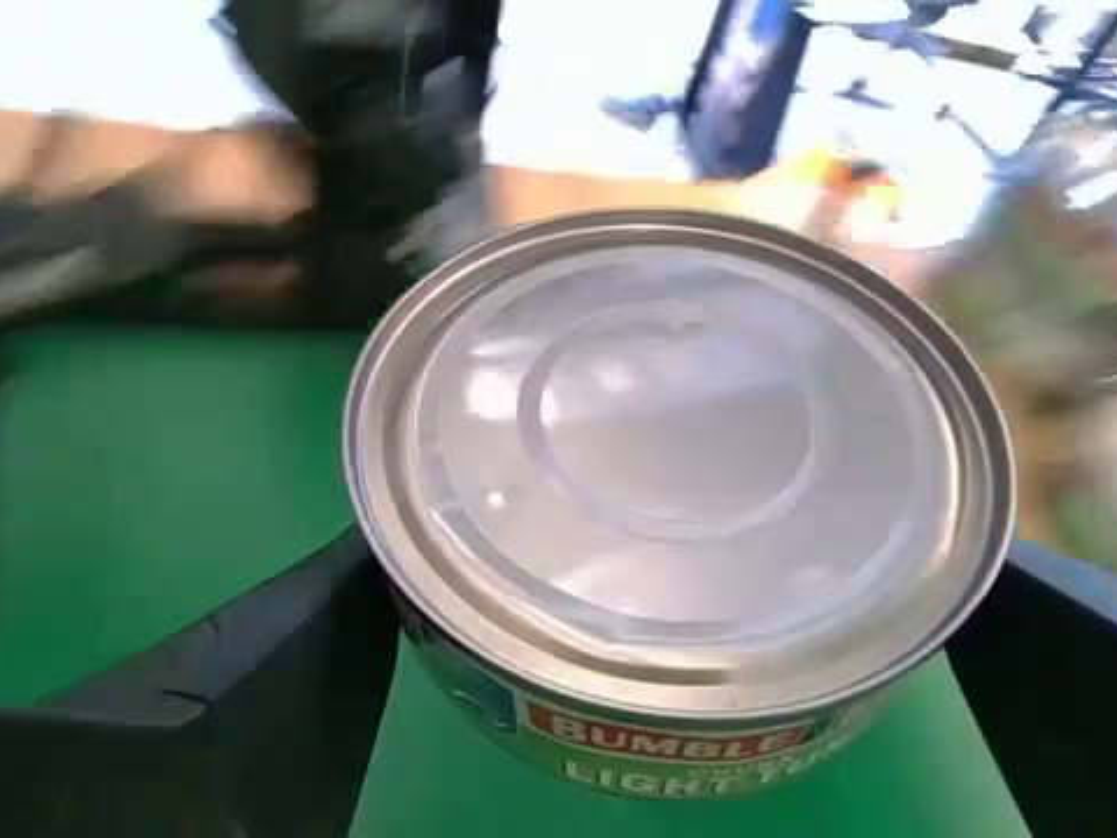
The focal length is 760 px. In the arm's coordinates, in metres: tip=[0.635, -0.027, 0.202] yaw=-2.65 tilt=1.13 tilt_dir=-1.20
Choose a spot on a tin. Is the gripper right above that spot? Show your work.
Tin: at (678, 443)
Going straight down, the gripper lands at: (679, 547)
Offset right in the picture ≈ -0.007 m
Offset up in the picture ≈ 0.002 m
Picture right, in the arm's axes = (cos(yaw), sin(yaw)) = (cos(-2.65), sin(-2.65)) = (-0.882, -0.472)
Picture up, in the arm's axes = (-sin(yaw), cos(yaw)) = (0.472, -0.882)
Move = offset right × picture right + offset up × picture up = -0.007 × (-0.882, -0.472) + 0.002 × (0.472, -0.882) = (0.007, 0.002) m
Goal = tip + move = (0.635, -0.027) + (0.007, 0.002) = (0.642, -0.025) m
Length of the move = √(0.007² + 0.002²) = 0.007 m
Lined up (within 0.02 m)? 0.007 < 0.02, so yes
